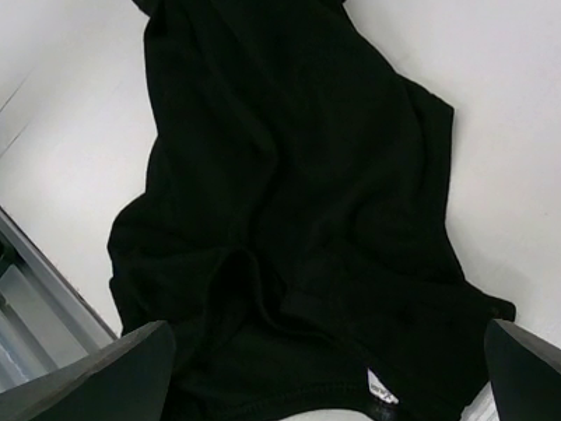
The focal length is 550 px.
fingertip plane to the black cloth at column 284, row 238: 14 centimetres.
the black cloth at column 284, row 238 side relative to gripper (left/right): Left.
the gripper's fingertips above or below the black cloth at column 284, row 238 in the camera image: Below.
